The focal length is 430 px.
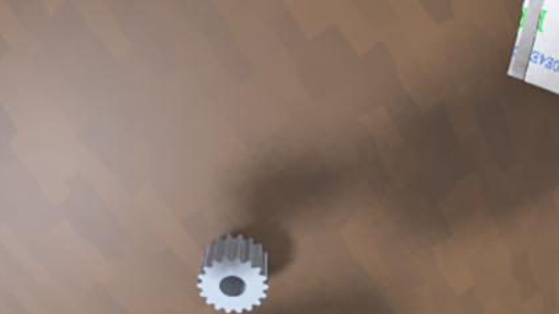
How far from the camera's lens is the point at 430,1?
6.12 inches

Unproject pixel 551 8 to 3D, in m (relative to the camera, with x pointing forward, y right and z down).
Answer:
(0.142, 0.109, -0.059)

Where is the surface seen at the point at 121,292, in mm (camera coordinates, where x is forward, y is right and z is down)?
(199, -78, 68)

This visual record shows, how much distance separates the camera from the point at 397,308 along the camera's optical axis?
0.206 m

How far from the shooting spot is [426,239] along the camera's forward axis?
192mm

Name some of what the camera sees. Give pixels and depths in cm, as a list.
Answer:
- gear [234, 262]: 17.1 cm

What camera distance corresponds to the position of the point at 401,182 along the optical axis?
18.2cm

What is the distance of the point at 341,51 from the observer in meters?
0.162

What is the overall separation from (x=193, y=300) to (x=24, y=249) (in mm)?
91

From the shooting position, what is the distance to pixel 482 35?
160 millimetres

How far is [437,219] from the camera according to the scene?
189mm

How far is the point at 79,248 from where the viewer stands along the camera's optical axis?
18.9 cm
